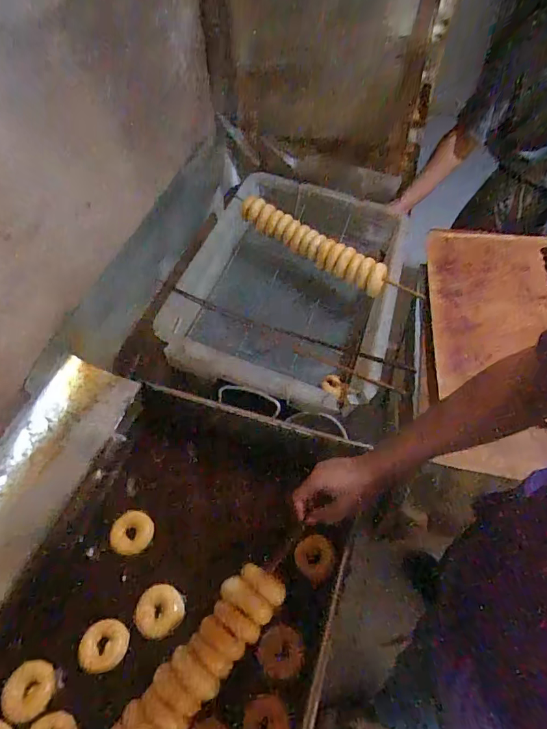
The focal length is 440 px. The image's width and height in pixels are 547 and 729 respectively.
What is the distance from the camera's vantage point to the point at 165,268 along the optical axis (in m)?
0.975

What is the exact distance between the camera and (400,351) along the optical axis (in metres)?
1.089

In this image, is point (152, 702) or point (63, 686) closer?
point (152, 702)

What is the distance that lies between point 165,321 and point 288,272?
1.088ft

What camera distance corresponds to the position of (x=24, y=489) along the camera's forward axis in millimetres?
753

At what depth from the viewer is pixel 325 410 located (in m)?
0.957

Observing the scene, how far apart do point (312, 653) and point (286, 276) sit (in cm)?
78.8

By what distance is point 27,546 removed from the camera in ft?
2.427

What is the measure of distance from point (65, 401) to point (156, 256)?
0.342 metres

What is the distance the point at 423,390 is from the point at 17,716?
97.1 centimetres

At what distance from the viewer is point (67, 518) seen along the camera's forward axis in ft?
2.564

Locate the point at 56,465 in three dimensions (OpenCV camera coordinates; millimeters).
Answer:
(-389, 181, 795)

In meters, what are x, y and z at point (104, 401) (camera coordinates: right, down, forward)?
(-0.326, 0.072, 0.859)

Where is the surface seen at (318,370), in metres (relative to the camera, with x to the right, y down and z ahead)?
(0.109, 0.015, 1.092)

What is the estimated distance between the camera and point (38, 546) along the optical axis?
2.452 ft

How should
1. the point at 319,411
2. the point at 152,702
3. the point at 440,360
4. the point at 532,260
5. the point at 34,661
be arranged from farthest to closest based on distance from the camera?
the point at 532,260
the point at 440,360
the point at 319,411
the point at 34,661
the point at 152,702

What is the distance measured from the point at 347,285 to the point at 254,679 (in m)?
0.814

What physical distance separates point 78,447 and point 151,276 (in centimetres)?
38.8

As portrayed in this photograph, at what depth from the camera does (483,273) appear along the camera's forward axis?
1.188 meters

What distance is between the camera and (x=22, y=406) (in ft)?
2.569

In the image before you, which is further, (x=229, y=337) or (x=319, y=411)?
(x=229, y=337)

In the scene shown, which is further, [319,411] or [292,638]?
[319,411]

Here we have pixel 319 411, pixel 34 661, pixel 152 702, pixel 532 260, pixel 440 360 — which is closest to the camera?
pixel 152 702
